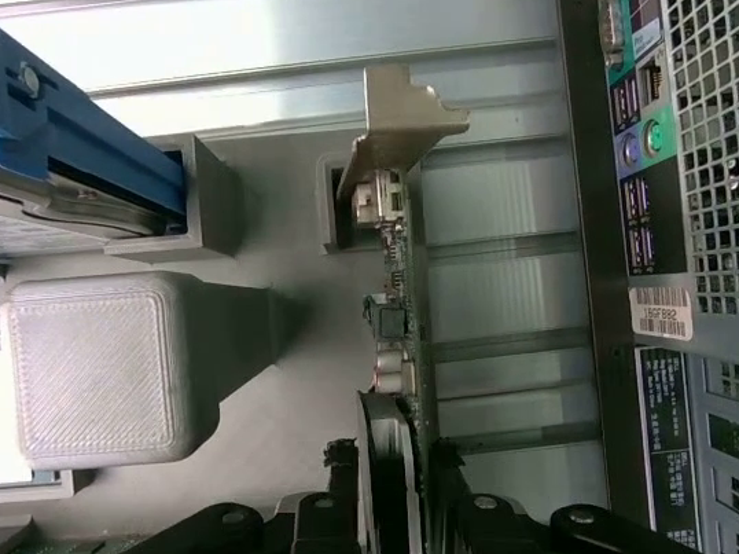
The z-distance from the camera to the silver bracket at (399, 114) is 0.11 m.
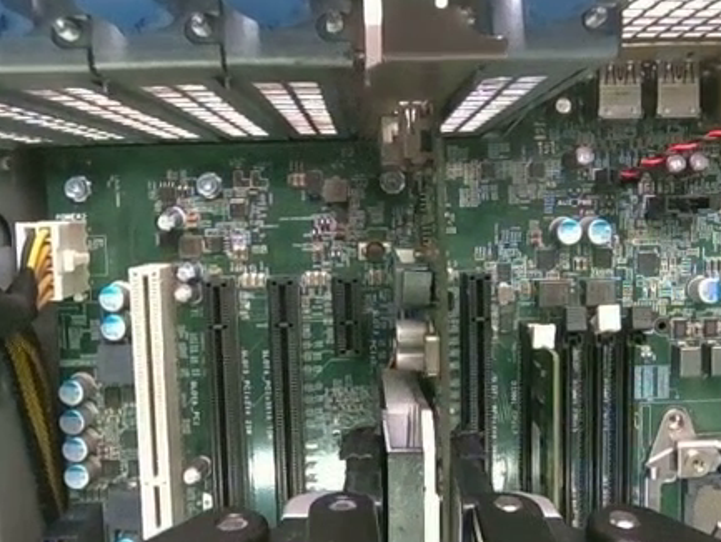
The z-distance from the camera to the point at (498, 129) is 0.20 m.
